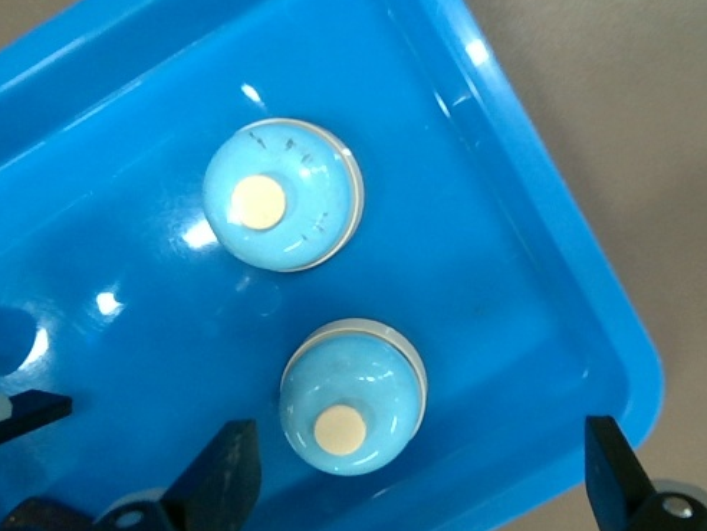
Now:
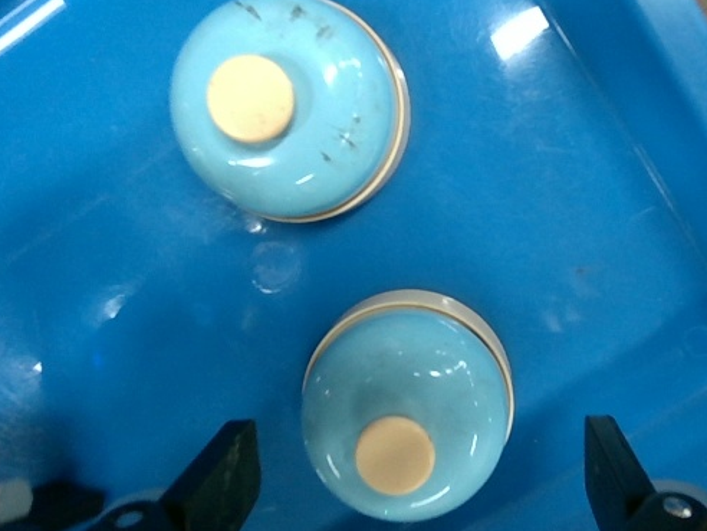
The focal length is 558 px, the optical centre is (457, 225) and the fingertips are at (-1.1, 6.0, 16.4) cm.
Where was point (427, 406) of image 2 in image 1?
[364, 399]
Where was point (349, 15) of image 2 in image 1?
[323, 134]
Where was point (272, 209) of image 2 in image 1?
[267, 265]
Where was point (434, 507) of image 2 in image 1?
[368, 465]
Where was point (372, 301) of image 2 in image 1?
[332, 326]
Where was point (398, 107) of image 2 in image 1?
[354, 197]
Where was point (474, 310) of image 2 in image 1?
[403, 334]
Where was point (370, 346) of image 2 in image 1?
[328, 358]
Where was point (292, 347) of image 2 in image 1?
[274, 355]
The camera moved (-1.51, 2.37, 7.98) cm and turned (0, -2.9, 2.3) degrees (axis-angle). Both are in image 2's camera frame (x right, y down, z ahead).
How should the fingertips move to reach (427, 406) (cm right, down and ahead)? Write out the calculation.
Same point in image 1: (364, 399)
Lens distortion: small
Corrected for the turn = (364, 399) rotated by (0, 2.9, -2.3) degrees = (400, 401)
Parallax in x = 400 − 427 = -27 px
Pixels from centre = 400 − 457 = -57 px
Depth = (focal length × move right − pixels from centre × move ahead) ÷ parallax = (558 × (-1.51) − (-57) × 7.98) ÷ (-27) = (-842.58 − (-454.86)) ÷ (-27) = -387.72 ÷ (-27) = 14.4 cm
Right of the camera = (x − centre x) × depth ÷ focal length = (427 − 457) × 14.4 ÷ 558 = -0.8 cm
Down from the camera = (y − centre y) × depth ÷ focal length = (406 − 225) × 14.4 ÷ 558 = 4.7 cm
Offset = (right, down, depth) − fingertips = (-0.8, 4.7, 14.4) − (-1.1, 6.0, 16.4) = (0.3, -1.3, -2.0) cm
Between the fingers? maybe
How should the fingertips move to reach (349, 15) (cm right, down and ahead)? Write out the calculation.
Same point in image 1: (323, 134)
Lens distortion: small
Corrected for the turn = (323, 134) rotated by (0, 2.9, -2.3) degrees = (349, 140)
Parallax in y = 140 − 15 = 125 px
Pixels from centre = 140 − 225 = -85 px
Depth = (focal length × move down − pixels from centre × move ahead) ÷ parallax = (558 × 2.37 − (-85) × 7.98) ÷ 125 = (1322.46 − (-678.3)) ÷ 125 = 2000.76 ÷ 125 = 16.0 cm
Right of the camera = (x − centre x) × depth ÷ focal length = (349 − 457) × 16.0 ÷ 558 = -3.1 cm
Down from the camera = (y − centre y) × depth ÷ focal length = (15 − 225) × 16.0 ÷ 558 = -6.0 cm
Offset = (right, down, depth) − fingertips = (-3.1, -6.0, 16.0) − (-1.1, 6.0, 16.4) = (-2.0, -12.0, -0.4) cm
Between the fingers? no
